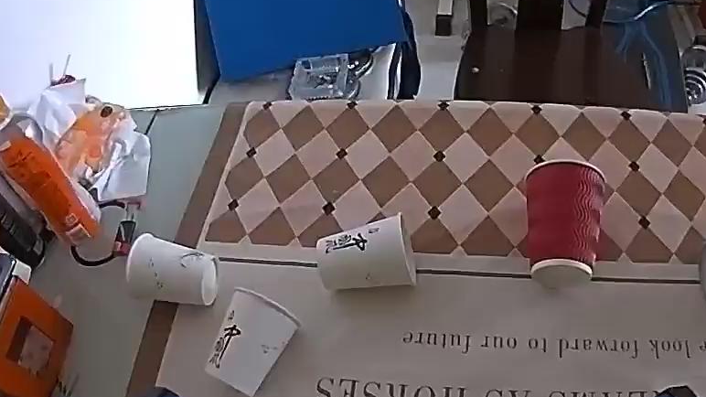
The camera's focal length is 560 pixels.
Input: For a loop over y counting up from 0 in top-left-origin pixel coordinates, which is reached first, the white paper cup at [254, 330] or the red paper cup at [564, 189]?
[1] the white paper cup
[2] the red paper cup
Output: 2
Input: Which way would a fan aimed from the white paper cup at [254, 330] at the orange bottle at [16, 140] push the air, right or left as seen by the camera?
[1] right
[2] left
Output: 2
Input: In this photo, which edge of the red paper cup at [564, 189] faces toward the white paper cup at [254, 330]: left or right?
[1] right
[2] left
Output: 2
